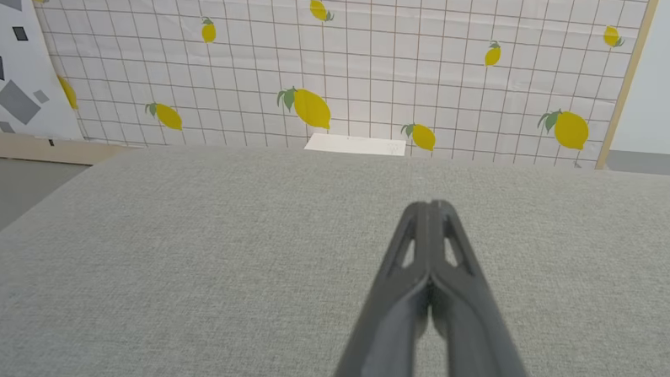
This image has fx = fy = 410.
Prompt: Estimate the camera's range to the surface at (630, 9).
Response: Its depth is about 67.6 cm.

Prompt: Depth estimate for the surface at (261, 5), please.
Response: 83.1 cm from the camera.

Prompt: Need depth of the surface at (332, 234) from the camera.
Response: About 31.3 cm from the camera.

Prompt: Compute the depth of the surface at (118, 230) in camera coordinates.
Response: 33.5 cm, roughly.

Prompt: Tell me the distance between the camera and the surface at (603, 59).
Response: Roughly 73.1 cm from the viewpoint.

Prompt: Can you see whether the surface at (12, 51) or the surface at (285, 187) is farther from the camera?
Response: The more distant is the surface at (12, 51).

